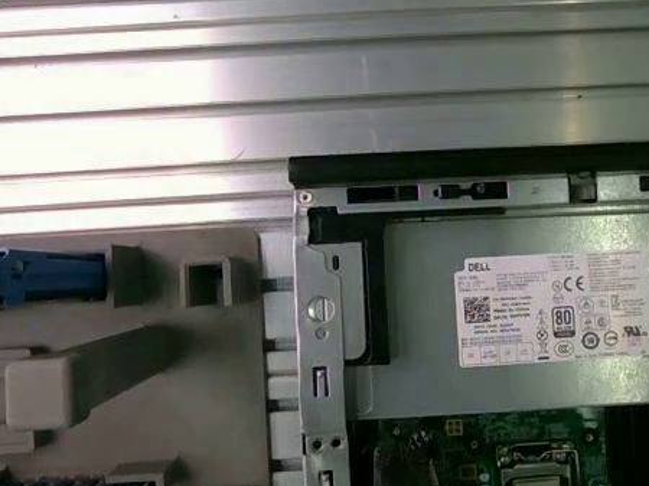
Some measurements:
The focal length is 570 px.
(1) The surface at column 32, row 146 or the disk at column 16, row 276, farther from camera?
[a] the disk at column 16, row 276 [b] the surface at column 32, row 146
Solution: b
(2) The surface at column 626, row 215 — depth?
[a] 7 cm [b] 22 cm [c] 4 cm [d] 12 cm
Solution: b
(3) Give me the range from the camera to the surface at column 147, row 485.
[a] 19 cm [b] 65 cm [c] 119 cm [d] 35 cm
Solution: d
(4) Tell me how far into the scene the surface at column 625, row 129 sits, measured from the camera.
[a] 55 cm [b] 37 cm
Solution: b
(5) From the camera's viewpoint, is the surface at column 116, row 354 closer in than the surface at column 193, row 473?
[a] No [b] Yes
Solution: b
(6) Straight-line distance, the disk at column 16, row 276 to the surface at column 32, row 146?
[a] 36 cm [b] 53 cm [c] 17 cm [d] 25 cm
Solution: c
